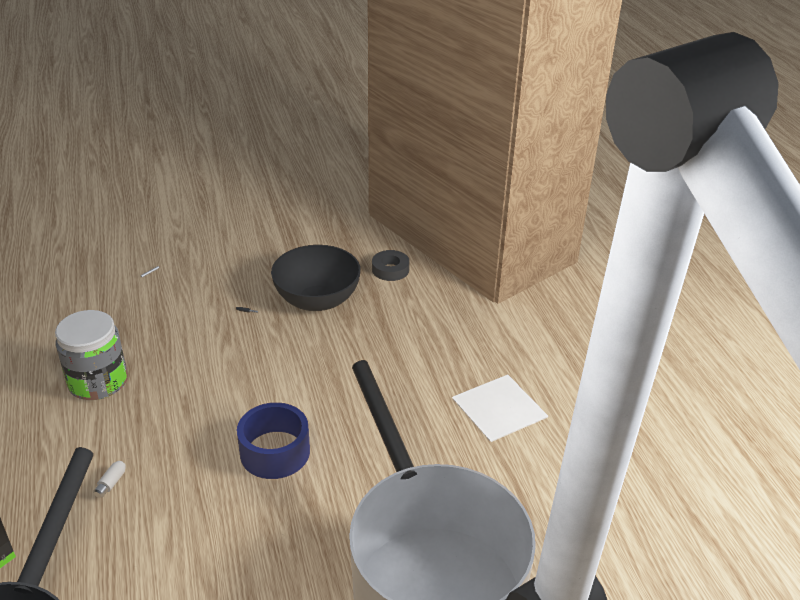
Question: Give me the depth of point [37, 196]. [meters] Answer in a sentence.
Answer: The distance between the lens and point [37, 196] is 1.72 m.

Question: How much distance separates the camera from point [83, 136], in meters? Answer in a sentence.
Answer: Measured from the camera, point [83, 136] is 1.91 m away.

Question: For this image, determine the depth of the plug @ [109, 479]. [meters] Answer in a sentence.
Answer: In this image, the depth of the plug @ [109, 479] is roughly 1.16 m.

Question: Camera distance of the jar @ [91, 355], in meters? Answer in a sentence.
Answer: The jar @ [91, 355] has a depth from the camera of 1.24 m.

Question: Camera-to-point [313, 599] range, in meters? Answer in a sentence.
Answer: The distance from the camera to point [313, 599] is 1.04 m.

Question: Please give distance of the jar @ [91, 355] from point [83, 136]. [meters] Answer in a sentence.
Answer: The Euclidean distance from the jar @ [91, 355] to point [83, 136] measures 0.83 m.

